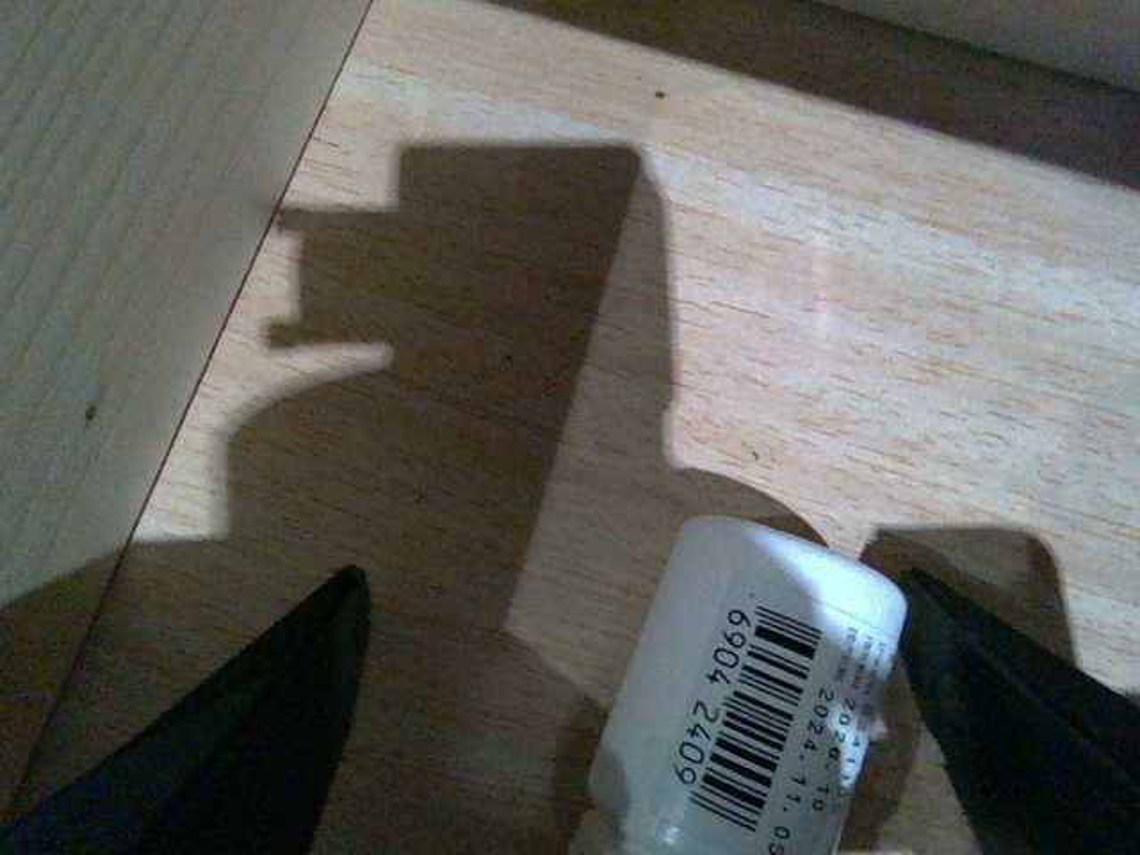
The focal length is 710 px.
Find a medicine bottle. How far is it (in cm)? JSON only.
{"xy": [749, 697], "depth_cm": 8.2}
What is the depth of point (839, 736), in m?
0.083
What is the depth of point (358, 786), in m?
0.103
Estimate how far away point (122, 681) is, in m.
0.107
